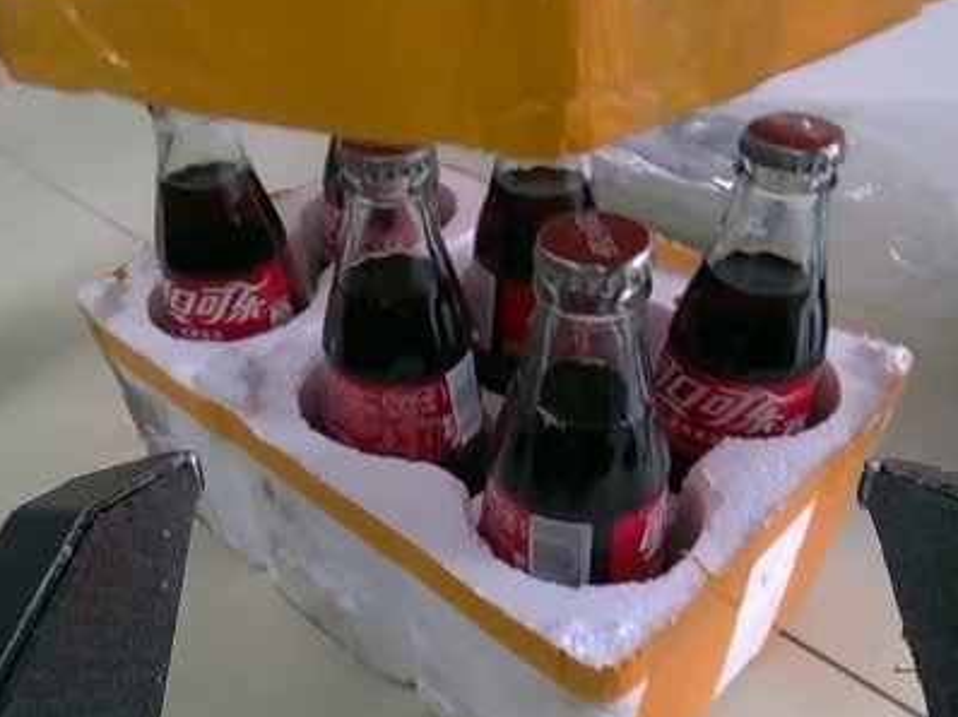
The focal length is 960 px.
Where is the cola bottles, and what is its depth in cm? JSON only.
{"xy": [569, 434], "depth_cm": 23.7}
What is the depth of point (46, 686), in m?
0.066
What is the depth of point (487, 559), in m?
0.256
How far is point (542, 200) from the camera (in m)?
0.326
